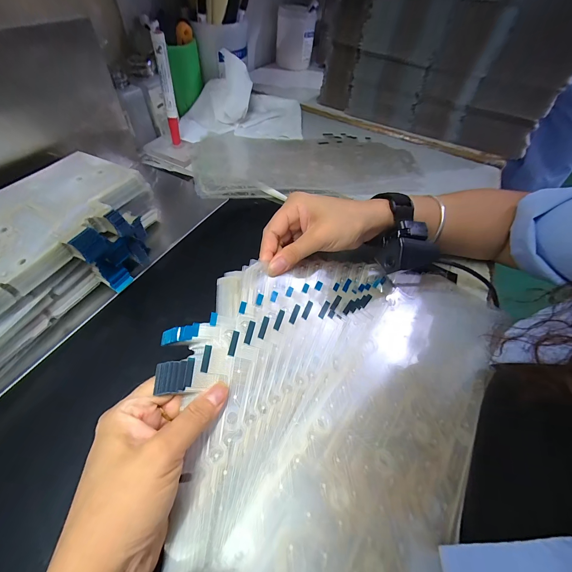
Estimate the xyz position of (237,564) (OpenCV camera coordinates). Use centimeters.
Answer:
(-2.8, 16.4, 15.9)

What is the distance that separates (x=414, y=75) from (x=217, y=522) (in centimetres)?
69.6

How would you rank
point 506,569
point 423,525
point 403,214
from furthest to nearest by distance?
point 403,214 > point 423,525 > point 506,569

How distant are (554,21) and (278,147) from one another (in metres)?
0.47

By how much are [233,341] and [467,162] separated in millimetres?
552

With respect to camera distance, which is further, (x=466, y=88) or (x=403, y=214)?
(x=466, y=88)

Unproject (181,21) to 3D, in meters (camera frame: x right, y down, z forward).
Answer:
(-0.167, -0.421, 0.429)

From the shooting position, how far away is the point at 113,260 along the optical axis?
0.903ft

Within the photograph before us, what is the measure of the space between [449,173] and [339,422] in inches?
19.09

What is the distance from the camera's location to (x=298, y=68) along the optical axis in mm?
776

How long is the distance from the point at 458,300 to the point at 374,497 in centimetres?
22.7

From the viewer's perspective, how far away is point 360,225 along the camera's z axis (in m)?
0.26

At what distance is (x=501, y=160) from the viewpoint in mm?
503

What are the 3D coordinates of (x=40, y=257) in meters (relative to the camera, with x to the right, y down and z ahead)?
(-0.206, -0.024, 0.227)

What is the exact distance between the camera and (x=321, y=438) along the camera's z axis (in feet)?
0.67

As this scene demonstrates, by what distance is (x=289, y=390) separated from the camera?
0.723 ft

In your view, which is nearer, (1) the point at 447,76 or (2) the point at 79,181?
(2) the point at 79,181

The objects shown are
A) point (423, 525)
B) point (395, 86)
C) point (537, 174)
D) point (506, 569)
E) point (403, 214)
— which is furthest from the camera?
point (537, 174)

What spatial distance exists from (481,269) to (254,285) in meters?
0.30

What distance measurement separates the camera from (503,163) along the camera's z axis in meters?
0.50

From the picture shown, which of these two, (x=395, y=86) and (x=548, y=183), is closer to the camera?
(x=395, y=86)

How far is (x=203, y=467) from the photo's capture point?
0.595ft

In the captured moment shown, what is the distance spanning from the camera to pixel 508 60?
43.2cm
